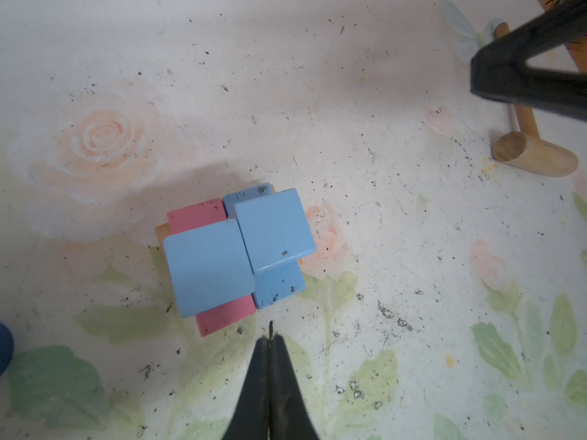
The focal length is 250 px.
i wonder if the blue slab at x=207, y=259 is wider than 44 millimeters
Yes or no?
no
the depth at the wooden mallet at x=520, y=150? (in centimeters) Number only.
22.3
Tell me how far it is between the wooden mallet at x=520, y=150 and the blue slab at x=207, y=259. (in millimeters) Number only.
289
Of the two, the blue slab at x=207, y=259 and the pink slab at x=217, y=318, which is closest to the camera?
blue slab
